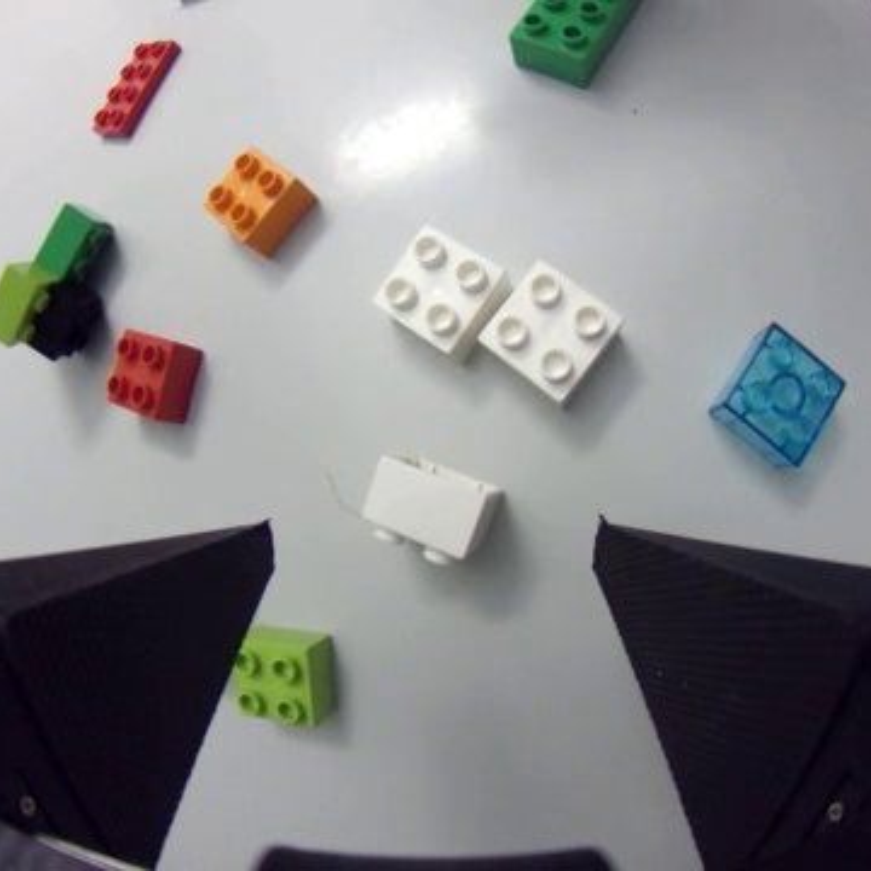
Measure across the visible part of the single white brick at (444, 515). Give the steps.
True size ≈ 3.4 cm
Edges: (371, 486), (485, 532)
Apparent size = √((485 - 371)² + (532 - 486)²) = 123 px
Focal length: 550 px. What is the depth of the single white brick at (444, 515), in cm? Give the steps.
Depth = focal length × true size / apparent size = 550 × 3.4 / 123 = 15.2 cm
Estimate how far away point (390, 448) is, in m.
0.184
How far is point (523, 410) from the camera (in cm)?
17.4
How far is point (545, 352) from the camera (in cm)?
15.1
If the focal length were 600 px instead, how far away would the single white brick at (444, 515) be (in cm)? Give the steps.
Depth = focal length × true size / apparent size = 600 × 3.4 / 123 = 16.6 cm
